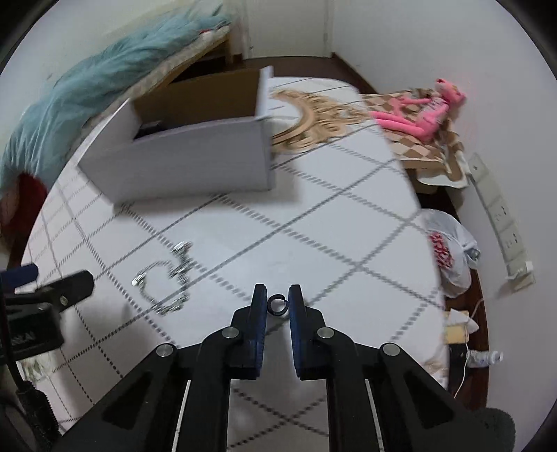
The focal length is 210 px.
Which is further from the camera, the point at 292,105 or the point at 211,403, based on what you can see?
the point at 292,105

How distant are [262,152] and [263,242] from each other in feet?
0.21

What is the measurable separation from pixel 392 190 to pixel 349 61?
1945mm

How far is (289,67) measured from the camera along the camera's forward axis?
1.45 m

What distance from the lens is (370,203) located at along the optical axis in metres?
0.17

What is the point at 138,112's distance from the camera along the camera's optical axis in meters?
0.20

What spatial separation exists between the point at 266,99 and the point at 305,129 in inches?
4.08

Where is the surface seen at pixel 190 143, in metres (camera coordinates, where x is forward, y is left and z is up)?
(0.129, 0.059, 0.064)

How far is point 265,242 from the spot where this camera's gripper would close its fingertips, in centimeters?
4.2

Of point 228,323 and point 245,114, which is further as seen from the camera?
point 245,114

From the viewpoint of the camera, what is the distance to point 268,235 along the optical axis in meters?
0.16

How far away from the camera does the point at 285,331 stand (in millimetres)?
125

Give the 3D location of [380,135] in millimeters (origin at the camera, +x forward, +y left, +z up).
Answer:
(216, -124, 121)

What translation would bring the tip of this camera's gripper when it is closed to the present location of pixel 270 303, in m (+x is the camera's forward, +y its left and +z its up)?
(0.002, 0.005, -0.006)

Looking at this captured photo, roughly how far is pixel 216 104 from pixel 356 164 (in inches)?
6.66

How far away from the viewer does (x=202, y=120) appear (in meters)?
0.22

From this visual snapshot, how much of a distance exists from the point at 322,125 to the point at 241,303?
0.21 m

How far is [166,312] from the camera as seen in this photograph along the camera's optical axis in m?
0.13

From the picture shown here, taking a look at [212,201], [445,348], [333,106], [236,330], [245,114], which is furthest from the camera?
[333,106]

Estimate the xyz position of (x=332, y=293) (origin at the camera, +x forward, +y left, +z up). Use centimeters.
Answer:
(13.5, -3.7, -3.8)

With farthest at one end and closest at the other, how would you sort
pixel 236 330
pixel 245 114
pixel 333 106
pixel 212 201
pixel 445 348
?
1. pixel 333 106
2. pixel 245 114
3. pixel 212 201
4. pixel 445 348
5. pixel 236 330

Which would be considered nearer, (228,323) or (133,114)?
(228,323)

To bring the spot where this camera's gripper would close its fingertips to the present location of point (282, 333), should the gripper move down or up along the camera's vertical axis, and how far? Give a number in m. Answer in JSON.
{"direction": "down", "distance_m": 0.024}

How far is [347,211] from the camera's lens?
6.50 inches

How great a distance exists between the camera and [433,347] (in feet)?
0.35

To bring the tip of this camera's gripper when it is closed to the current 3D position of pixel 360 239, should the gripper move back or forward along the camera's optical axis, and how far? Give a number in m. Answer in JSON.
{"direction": "forward", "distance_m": 0.024}

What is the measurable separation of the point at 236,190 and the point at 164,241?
0.245ft
